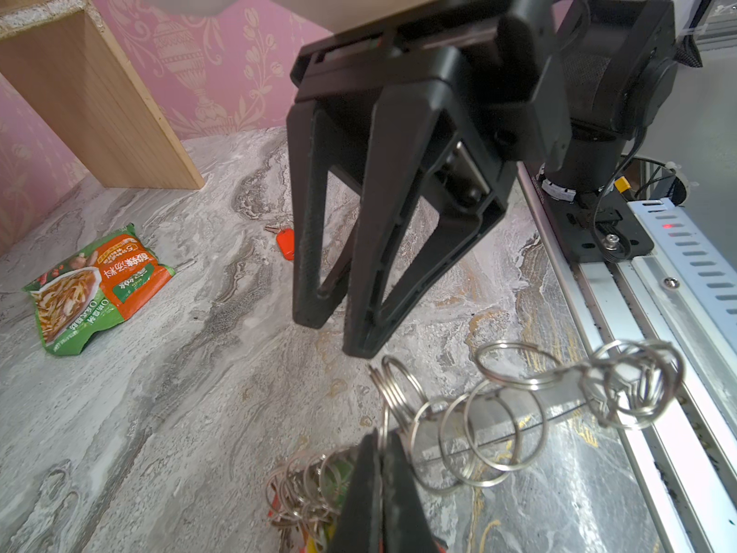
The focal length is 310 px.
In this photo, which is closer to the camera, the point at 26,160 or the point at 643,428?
the point at 643,428

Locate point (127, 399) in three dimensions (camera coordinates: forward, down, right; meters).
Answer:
(0.273, 0.097, -0.202)

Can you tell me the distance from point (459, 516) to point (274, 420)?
5.45 inches

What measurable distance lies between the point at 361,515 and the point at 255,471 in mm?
188

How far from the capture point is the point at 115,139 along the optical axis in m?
0.441

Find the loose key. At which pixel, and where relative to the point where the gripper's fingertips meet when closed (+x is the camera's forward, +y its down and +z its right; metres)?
[285, 242], offset (0.262, -0.086, -0.097)

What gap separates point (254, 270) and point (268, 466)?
18.6cm

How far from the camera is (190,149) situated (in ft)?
1.854

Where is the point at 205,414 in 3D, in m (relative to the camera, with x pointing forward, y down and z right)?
(0.250, 0.100, -0.127)

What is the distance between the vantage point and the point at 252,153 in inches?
20.24

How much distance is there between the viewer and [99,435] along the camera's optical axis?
0.257m

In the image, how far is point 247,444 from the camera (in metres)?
0.230

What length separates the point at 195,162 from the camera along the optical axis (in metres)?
0.526

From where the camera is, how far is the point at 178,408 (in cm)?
25.8

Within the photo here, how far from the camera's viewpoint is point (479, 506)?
0.595 ft

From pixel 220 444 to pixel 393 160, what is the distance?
0.772 feet

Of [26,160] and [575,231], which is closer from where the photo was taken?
[575,231]

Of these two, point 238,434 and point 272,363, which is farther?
point 272,363
